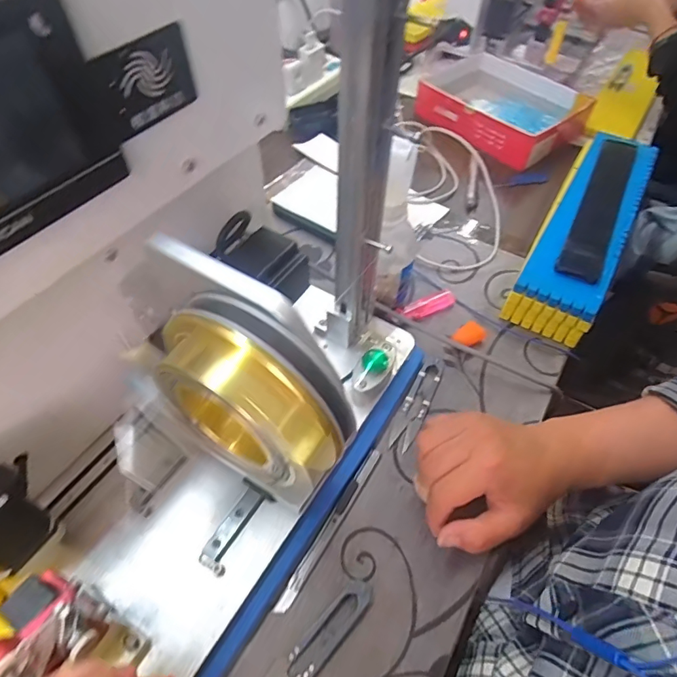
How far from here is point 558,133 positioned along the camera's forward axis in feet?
2.162

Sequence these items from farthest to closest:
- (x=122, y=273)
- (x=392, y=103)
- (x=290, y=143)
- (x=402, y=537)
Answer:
1. (x=290, y=143)
2. (x=402, y=537)
3. (x=122, y=273)
4. (x=392, y=103)

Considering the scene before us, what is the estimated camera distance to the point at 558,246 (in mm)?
478

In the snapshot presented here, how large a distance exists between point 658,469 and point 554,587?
0.160 meters

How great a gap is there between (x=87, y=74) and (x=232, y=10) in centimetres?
11.1

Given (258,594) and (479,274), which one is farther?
(479,274)

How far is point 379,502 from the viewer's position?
1.229 feet

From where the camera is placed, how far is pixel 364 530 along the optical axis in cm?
36.2

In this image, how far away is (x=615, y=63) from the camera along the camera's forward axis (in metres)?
0.812

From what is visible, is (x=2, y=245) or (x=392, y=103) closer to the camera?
(x=2, y=245)

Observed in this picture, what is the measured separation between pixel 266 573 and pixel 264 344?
0.207 meters

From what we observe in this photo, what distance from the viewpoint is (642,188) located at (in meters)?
0.541

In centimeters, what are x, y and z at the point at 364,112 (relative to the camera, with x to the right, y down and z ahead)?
(1.5, -13.4, 27.2)

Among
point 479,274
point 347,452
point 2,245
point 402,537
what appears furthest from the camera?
point 479,274

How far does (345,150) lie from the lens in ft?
0.966

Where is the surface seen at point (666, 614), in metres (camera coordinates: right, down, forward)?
(0.139, 0.117, 0.194)

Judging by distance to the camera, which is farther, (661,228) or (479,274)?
(661,228)

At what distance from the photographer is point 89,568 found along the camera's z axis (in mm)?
321

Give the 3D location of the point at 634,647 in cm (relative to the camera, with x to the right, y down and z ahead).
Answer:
(12.5, 13.0, 19.3)

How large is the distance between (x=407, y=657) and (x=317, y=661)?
0.062 m

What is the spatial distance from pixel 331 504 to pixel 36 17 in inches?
13.48

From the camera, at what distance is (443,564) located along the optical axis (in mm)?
347

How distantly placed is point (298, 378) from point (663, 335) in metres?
0.807
